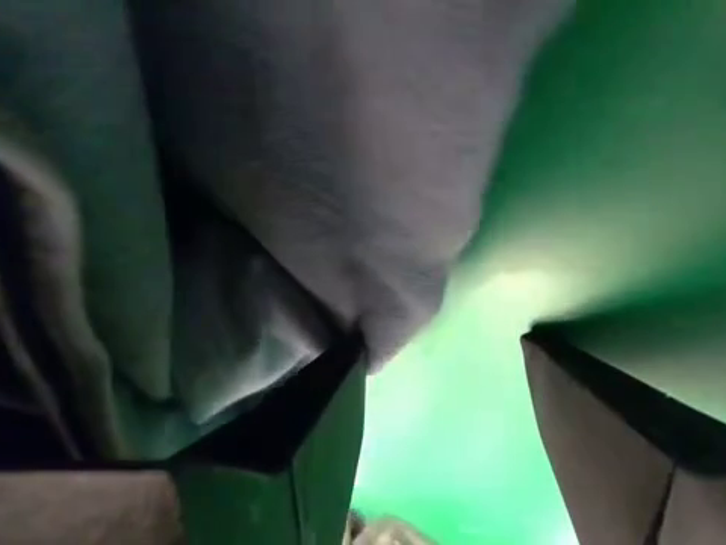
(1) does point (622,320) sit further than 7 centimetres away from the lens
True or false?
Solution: True.
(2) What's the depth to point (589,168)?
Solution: 7.5 centimetres.
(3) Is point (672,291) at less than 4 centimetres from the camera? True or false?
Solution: False.
